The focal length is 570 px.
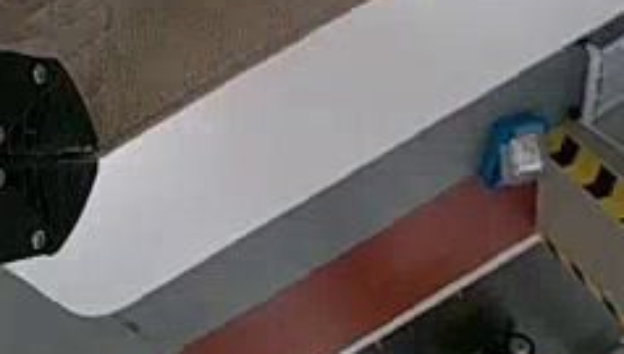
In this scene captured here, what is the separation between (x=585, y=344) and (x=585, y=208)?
11.350ft

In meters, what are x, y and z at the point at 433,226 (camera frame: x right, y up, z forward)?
(0.521, -0.213, 2.497)

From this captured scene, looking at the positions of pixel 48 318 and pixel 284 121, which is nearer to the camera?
pixel 284 121

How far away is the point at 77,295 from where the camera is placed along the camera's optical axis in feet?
1.772

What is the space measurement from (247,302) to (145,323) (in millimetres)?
403

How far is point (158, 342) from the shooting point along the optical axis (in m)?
2.147

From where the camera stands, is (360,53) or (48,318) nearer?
(360,53)

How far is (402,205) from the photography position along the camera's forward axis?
7.457ft

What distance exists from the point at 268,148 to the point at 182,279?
1525 mm

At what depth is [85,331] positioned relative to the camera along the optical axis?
191.1cm

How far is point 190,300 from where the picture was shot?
205.6 cm

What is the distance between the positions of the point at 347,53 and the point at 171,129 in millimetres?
165

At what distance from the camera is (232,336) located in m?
2.365

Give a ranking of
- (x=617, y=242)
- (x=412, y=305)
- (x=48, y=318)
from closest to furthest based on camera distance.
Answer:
1. (x=48, y=318)
2. (x=617, y=242)
3. (x=412, y=305)

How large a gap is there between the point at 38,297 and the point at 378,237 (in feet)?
4.205

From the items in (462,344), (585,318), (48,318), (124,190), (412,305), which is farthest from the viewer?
(585,318)

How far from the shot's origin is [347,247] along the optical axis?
7.552 ft

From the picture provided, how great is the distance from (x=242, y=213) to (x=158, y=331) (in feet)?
5.541

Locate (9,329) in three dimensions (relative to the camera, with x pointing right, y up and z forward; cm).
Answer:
(-94.0, -47.1, 173.2)

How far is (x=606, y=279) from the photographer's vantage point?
2521 millimetres

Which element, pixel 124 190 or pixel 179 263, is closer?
pixel 124 190

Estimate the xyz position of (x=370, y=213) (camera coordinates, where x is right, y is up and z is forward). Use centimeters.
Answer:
(22.1, -13.9, 220.6)

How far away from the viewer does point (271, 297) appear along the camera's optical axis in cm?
228.7
